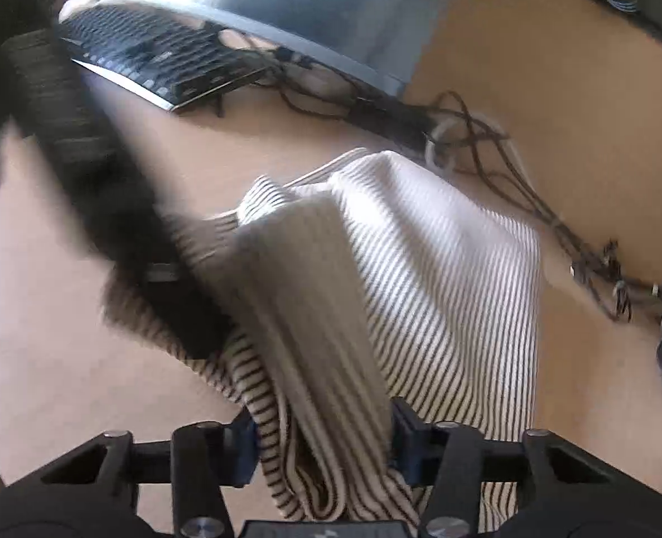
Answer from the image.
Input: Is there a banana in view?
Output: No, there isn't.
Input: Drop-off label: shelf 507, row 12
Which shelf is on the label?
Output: Shelf 507
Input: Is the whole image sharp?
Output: No, the dark object at the upper left is blurred.
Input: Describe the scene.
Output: A gripper at the bottom of the view is holding a striped cloth over a light brown surface. A blurry dark object crosses the left side. A black keyboard, part of a screen-like panel and some tangled cables are behind the cloth.
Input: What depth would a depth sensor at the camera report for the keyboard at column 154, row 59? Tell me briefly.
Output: Its depth is about 16.0 inches.
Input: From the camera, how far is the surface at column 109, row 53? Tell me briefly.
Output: About 16.1 inches from the camera.
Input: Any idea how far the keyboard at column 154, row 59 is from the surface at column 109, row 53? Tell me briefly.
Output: Roughly 2.8 inches.
